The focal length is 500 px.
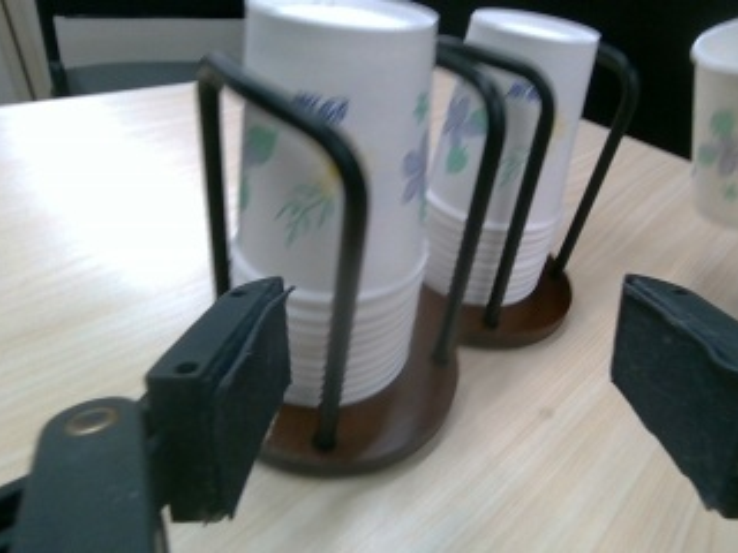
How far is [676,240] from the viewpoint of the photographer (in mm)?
346

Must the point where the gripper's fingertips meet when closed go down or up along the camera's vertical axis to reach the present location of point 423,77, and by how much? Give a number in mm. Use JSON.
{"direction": "up", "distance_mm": 64}

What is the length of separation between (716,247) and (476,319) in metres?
0.227

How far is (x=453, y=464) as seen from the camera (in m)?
0.191

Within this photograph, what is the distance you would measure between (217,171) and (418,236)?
0.227ft

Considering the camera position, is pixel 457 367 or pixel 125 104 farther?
pixel 125 104

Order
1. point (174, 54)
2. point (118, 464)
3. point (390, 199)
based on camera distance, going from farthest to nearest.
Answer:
point (174, 54)
point (390, 199)
point (118, 464)

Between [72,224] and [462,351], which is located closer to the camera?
[462,351]

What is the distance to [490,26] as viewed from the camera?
0.191m

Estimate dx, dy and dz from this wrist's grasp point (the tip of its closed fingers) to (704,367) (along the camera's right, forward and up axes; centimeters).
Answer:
(3.1, -4.4, -0.6)

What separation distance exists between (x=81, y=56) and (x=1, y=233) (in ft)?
4.216

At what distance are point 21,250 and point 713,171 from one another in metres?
0.344

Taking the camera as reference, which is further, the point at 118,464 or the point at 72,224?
the point at 72,224

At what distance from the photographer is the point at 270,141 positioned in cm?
14.2

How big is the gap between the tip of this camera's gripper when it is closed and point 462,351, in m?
0.133

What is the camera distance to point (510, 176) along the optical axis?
0.210 m

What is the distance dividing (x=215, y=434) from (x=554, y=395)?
0.190 metres

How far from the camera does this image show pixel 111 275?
262 millimetres

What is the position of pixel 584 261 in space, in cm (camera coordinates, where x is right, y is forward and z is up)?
(13.9, 31.3, 1.0)

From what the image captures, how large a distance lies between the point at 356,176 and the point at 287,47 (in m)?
0.043

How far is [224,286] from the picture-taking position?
0.194m

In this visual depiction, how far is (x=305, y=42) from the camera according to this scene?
12.5 centimetres

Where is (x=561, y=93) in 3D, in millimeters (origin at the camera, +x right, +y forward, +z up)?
(77, 194, 73)

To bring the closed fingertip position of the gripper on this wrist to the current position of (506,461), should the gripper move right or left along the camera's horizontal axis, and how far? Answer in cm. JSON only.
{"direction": "right", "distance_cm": 3.7}

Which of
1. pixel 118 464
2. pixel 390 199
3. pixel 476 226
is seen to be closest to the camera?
pixel 118 464

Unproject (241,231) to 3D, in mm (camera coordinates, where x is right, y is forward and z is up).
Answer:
(-42, 171, 15)

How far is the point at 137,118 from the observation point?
416 mm
